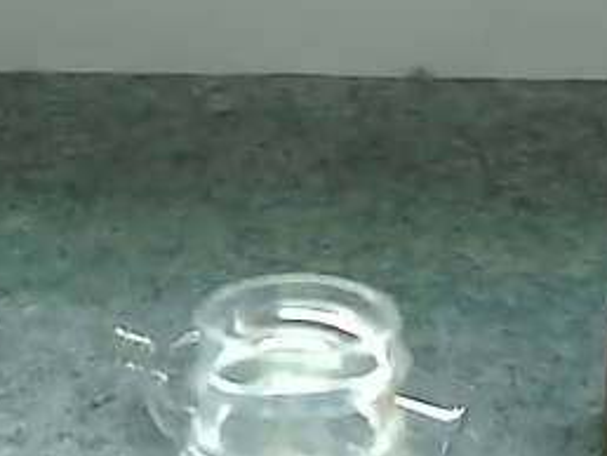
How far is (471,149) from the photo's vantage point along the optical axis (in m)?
0.44

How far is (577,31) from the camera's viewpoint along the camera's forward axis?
1.527ft

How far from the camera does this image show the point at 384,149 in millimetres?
441

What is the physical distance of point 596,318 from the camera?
35.3cm

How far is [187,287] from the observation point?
37.6cm

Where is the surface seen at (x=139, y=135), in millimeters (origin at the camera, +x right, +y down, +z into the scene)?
(-70, -40, 460)

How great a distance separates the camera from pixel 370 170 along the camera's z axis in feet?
1.41

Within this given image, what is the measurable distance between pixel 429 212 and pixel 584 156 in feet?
0.23

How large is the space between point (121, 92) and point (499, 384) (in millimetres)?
242

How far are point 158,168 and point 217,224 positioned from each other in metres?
0.05

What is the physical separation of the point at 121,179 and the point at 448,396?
17.6cm

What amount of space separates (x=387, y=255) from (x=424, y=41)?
130mm

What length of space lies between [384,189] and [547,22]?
0.11m

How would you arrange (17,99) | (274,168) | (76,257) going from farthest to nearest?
(17,99) → (274,168) → (76,257)

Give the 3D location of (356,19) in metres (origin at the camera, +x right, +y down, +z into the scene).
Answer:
(0.023, -0.089, 0.476)

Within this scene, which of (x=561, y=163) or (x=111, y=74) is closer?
(x=561, y=163)

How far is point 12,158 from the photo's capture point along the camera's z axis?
450 mm

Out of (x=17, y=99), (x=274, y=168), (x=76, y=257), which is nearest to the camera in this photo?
(x=76, y=257)

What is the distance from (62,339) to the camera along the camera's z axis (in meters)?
0.36

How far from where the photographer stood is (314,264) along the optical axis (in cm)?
38.3

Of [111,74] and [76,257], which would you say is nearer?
[76,257]

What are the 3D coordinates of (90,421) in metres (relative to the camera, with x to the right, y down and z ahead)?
(-0.066, 0.060, 0.324)
